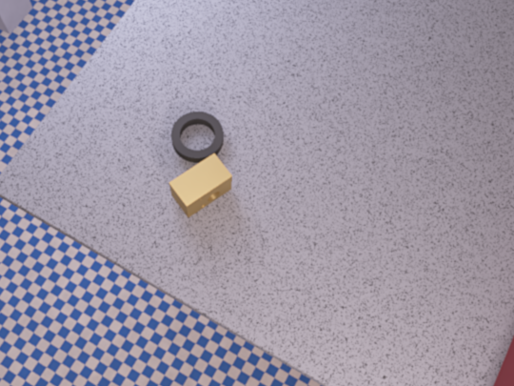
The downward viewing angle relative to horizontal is 67 degrees.
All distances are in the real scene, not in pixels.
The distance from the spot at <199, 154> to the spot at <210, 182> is 3.8 inches.
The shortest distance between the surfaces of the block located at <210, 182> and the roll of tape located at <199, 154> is 0.8 inches.
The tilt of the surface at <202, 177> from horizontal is 0 degrees.
